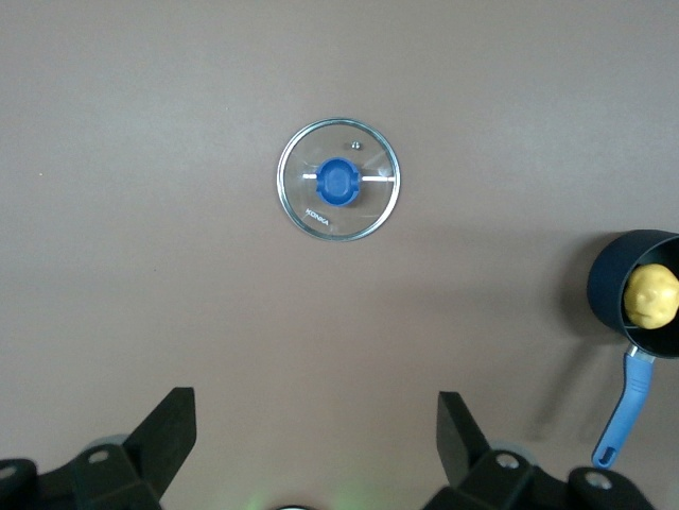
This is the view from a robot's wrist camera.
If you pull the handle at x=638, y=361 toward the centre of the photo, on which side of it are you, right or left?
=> Left.
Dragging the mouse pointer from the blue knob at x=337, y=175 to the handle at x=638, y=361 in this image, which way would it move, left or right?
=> Right.
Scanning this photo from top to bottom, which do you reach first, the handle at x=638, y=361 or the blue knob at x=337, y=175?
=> The blue knob.
